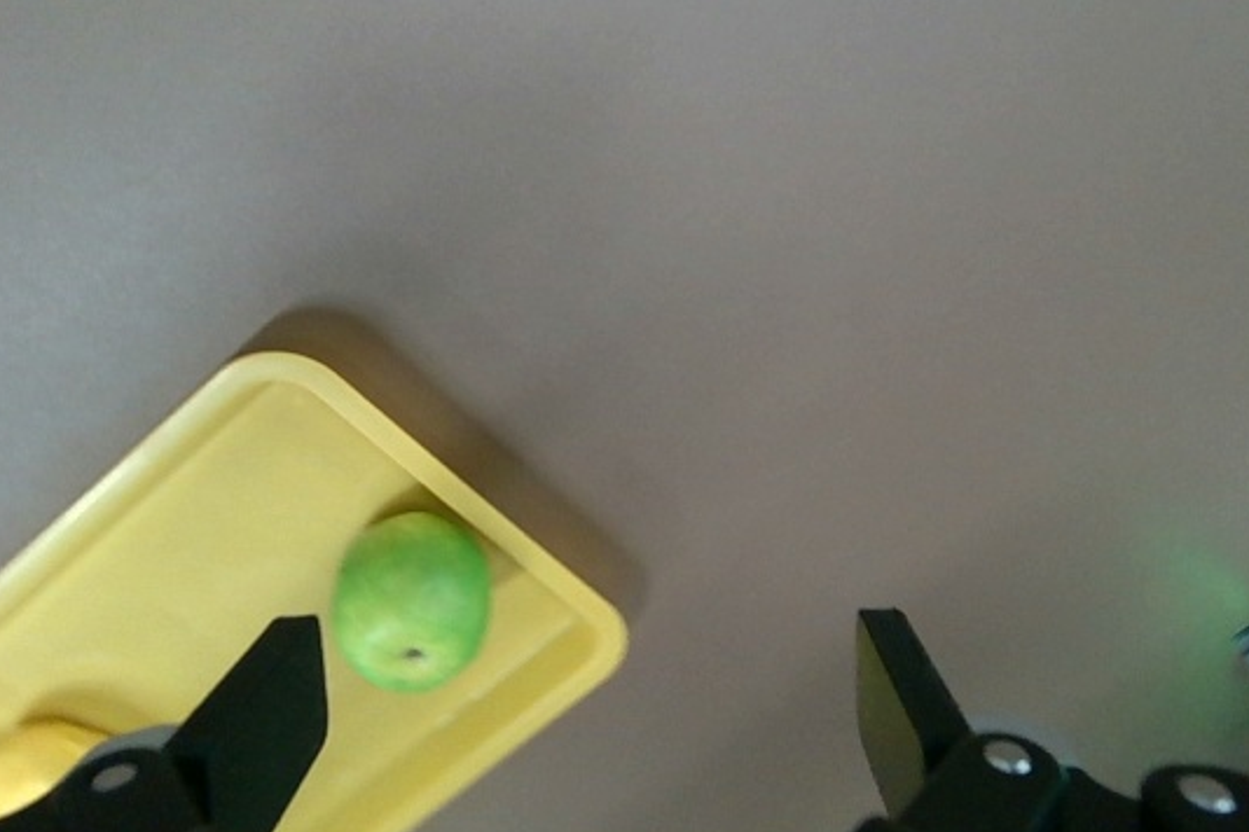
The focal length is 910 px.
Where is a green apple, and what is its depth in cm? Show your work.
Pixel: (415, 576)
Edge pixels: (411, 512), (411, 690)
Size in the image = 690 - 512 = 178 px
True size ≈ 8.4 cm
Distance = focal length * true size / size in the image = 910 * 8.4 / 178 = 42.9 cm
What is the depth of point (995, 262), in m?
0.476
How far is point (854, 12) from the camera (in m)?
0.416
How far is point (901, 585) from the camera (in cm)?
55.0
